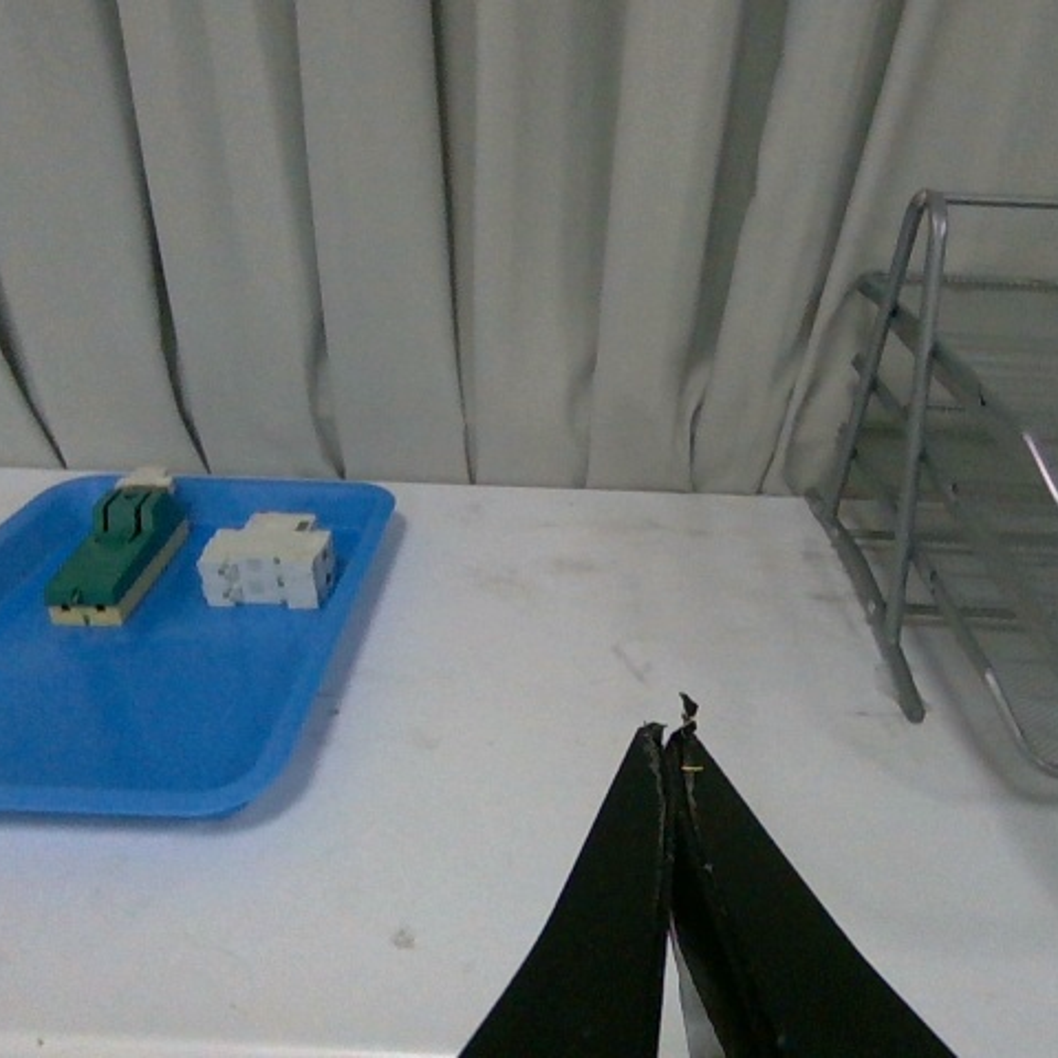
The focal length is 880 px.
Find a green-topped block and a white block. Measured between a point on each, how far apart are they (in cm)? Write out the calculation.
Green-topped block: at (115, 549), depth ≈ 57.1 cm
White block: at (270, 563), depth ≈ 55.7 cm
Difference across the image ≈ 10.6 cm
Depth difference = 57.1 - 55.7 = 1.4 cm
Distance = √(difference across the image² + depth difference²) = √(10.6² + 1.4²) = 10.7 cm
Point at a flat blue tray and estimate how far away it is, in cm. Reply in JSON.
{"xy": [1, 708], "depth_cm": 48.8}
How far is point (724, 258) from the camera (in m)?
0.625
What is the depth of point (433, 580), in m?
0.610
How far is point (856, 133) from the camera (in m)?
0.576
